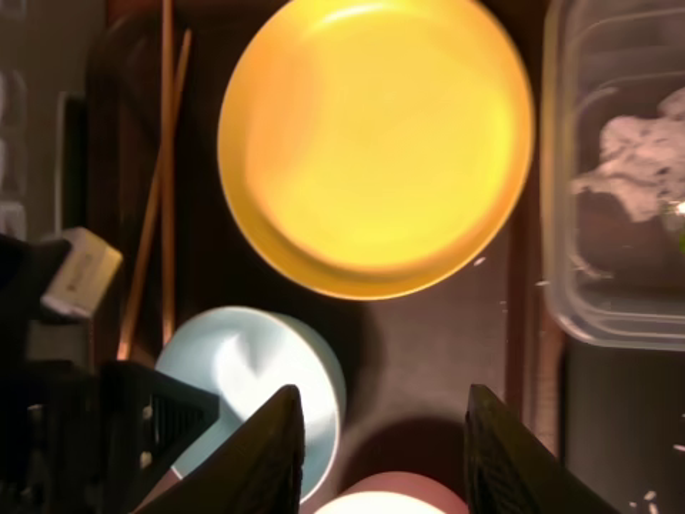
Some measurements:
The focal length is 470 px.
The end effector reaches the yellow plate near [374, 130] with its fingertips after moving 0.004 metres left, 0.024 metres up and 0.210 metres forward.
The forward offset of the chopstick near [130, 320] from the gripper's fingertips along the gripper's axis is 0.206 metres.
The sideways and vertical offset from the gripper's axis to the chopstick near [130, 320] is 0.178 metres left and 0.107 metres down.
